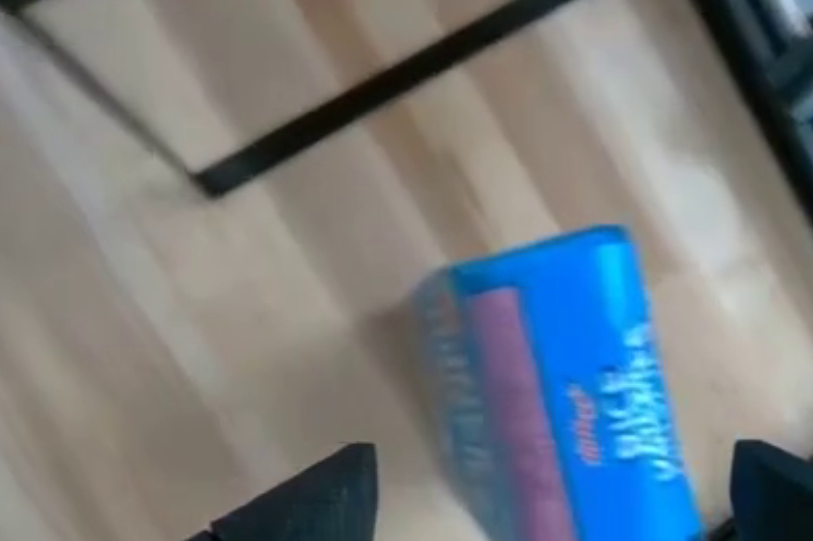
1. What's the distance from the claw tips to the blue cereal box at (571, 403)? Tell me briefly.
1.0 inches from the fingertips.
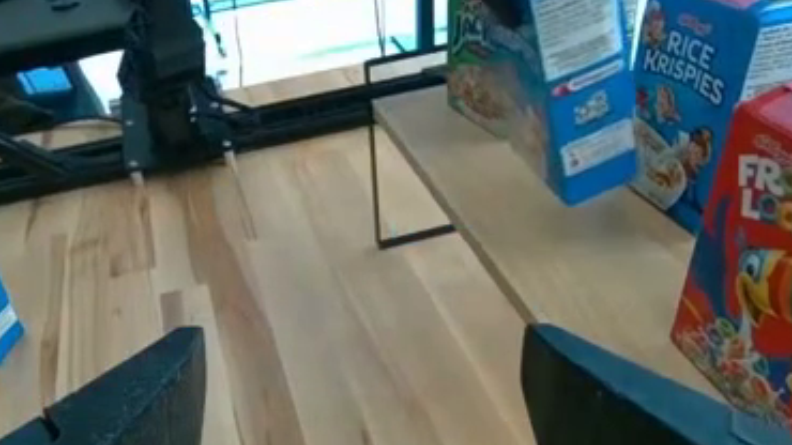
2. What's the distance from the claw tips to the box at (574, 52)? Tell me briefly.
9.8 inches from the fingertips.
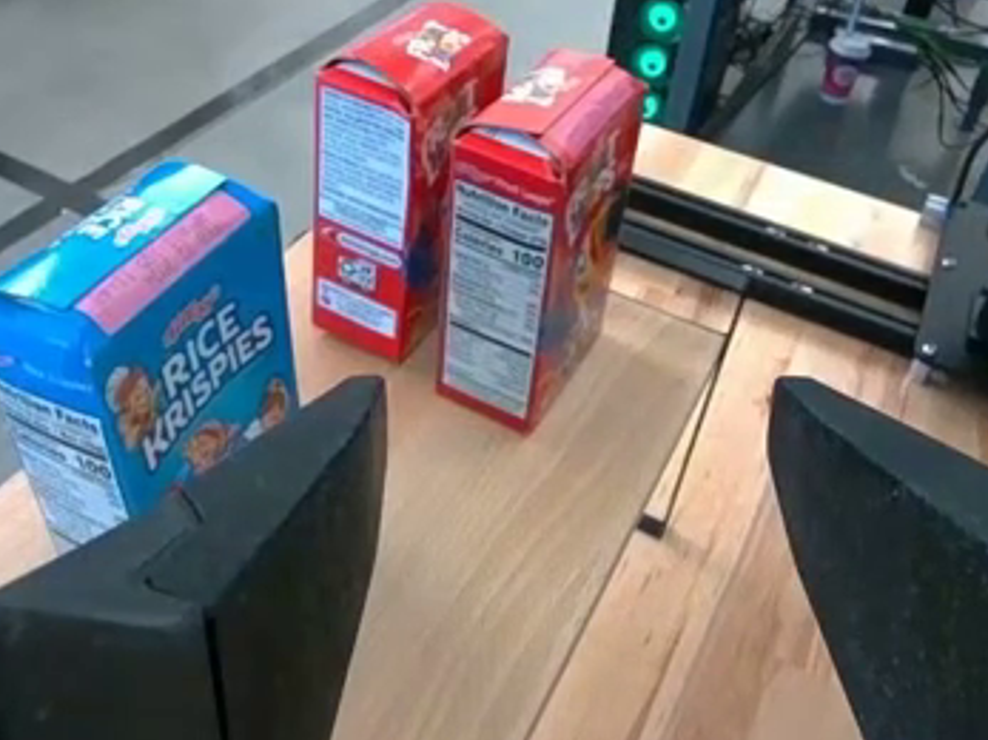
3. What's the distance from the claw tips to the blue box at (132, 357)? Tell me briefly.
5.8 inches from the fingertips.
